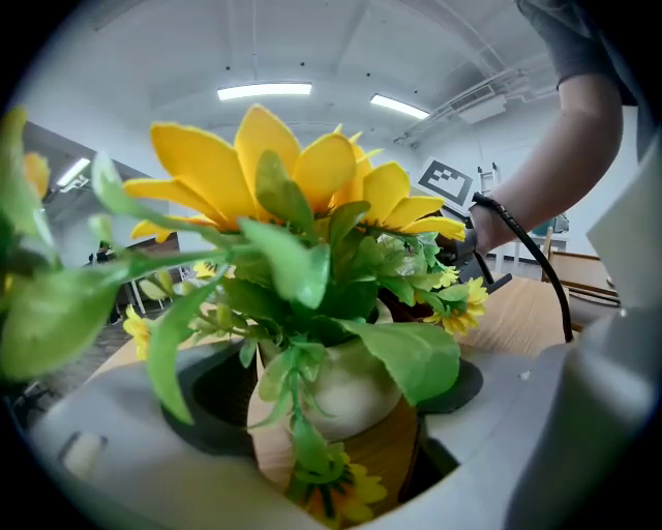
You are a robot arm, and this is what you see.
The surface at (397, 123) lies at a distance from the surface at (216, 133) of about 3.78 m.
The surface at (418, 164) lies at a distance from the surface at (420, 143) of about 0.57 m.
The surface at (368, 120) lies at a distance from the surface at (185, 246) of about 4.53 m.
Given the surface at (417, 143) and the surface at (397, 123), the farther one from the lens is the surface at (417, 143).
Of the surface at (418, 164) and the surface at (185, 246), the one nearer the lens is the surface at (185, 246).
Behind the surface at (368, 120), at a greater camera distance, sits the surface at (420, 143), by 0.65 m.
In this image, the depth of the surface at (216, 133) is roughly 2.01 m.
